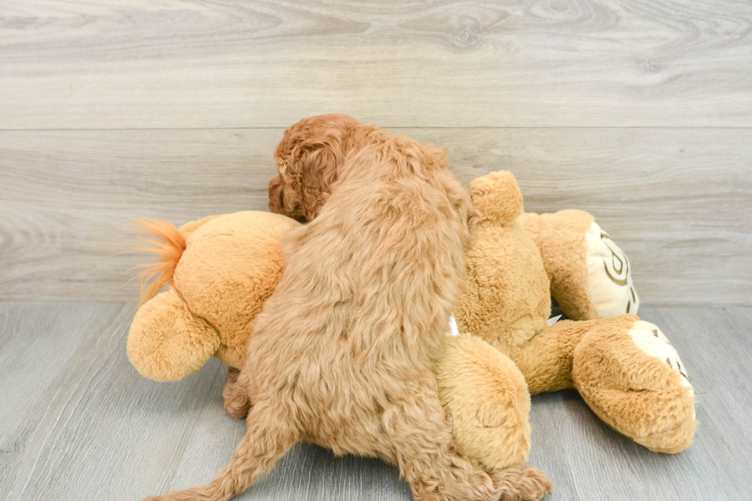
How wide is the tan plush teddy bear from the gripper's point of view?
About 22.4 cm.

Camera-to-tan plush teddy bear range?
About 57.7 cm.

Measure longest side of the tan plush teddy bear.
About 44.0 cm.

